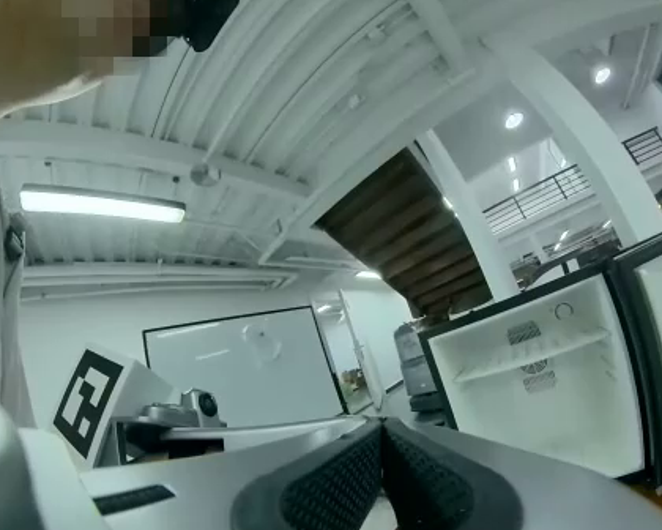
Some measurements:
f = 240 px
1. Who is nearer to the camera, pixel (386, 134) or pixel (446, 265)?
pixel (386, 134)
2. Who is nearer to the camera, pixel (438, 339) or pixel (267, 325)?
pixel (438, 339)
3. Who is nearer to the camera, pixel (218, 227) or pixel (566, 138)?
pixel (566, 138)
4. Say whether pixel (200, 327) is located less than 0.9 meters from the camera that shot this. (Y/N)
N
